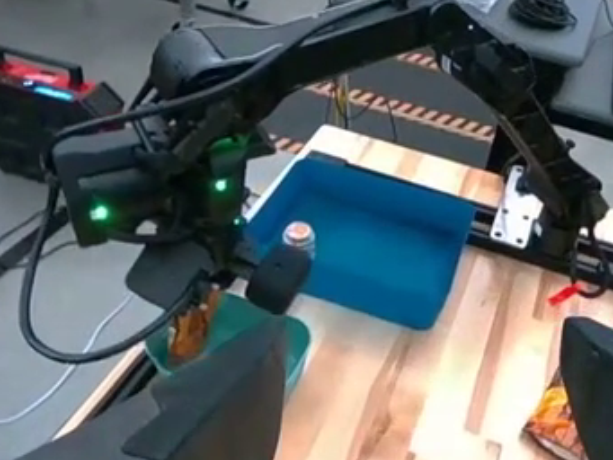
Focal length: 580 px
nearer item, the spot at (247, 390) vs the spot at (328, 369)	spot at (247, 390)
the spot at (239, 270) range from camera (inches)	20.4
the spot at (209, 51) observed depth (inches)	15.7
closer to camera (the spot at (297, 214) vs the spot at (257, 372))	spot at (257, 372)
the spot at (302, 295) depth value (inches)	28.3
